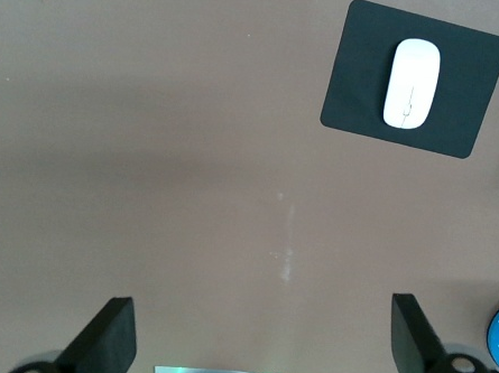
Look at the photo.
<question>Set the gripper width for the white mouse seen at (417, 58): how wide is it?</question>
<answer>A grasp on the white mouse seen at (417, 58) requires a jaw opening of about 5.9cm.</answer>
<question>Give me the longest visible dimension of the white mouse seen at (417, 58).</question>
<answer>The physical length of the white mouse seen at (417, 58) comes to roughly 11.2cm.</answer>
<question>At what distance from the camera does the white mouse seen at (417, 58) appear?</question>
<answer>The white mouse seen at (417, 58) sits 52.6cm from the camera.</answer>
